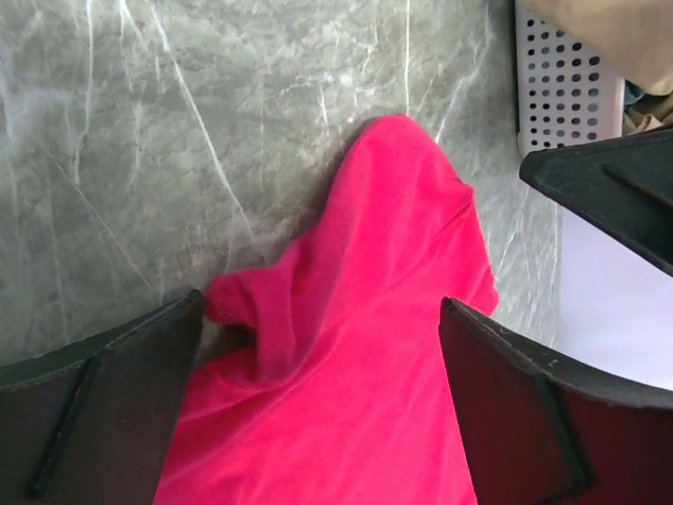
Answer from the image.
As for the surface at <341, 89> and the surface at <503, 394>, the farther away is the surface at <341, 89>.
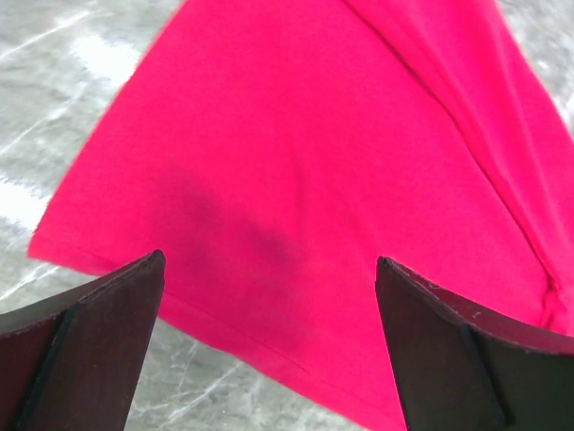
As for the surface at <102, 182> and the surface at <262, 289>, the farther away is the surface at <262, 289>.
